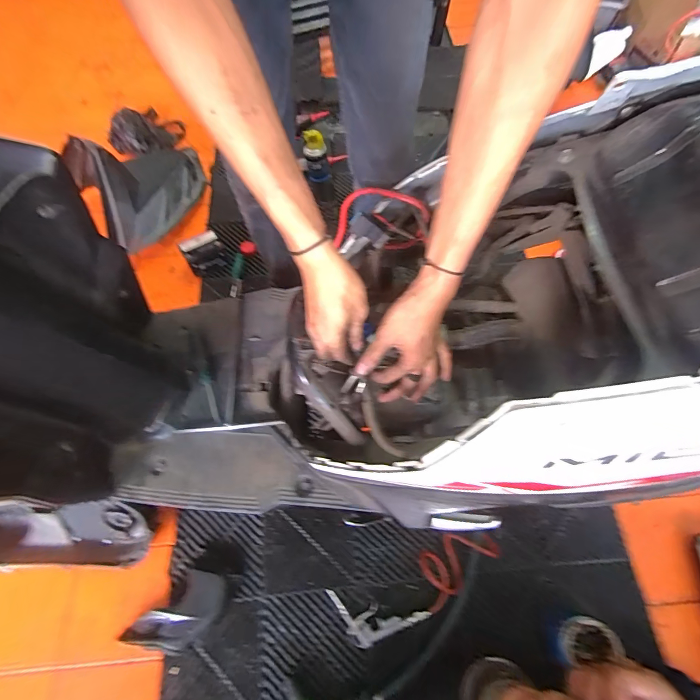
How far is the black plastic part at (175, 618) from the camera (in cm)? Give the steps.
Endpoints: (146, 647), (223, 576)
True size ≈ 20.8 cm
Size in pixels = √((223 - 146)² + (647 - 576)²) = 105 px
Focal length ≈ 360 px
Depth = focal length × true size / size in pixels = 360 × 20.8 / 105 = 71.3 cm
